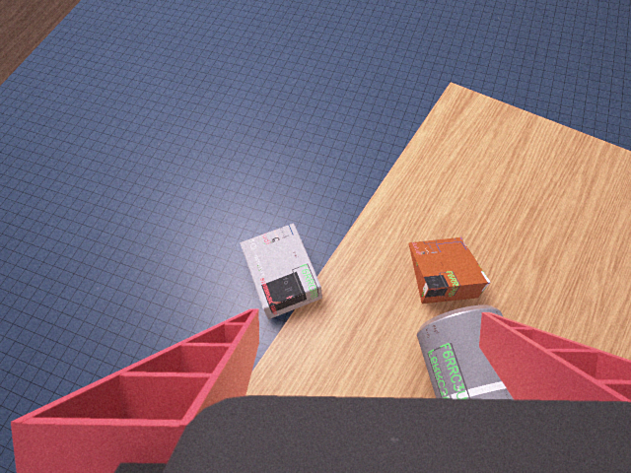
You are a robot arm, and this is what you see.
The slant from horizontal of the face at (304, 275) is 0 deg.
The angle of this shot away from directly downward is 28 deg.
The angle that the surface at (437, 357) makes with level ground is 59 deg.
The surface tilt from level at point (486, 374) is 7 deg.
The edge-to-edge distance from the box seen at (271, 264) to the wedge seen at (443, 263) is 3.4 in.
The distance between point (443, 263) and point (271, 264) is 5.8 in.
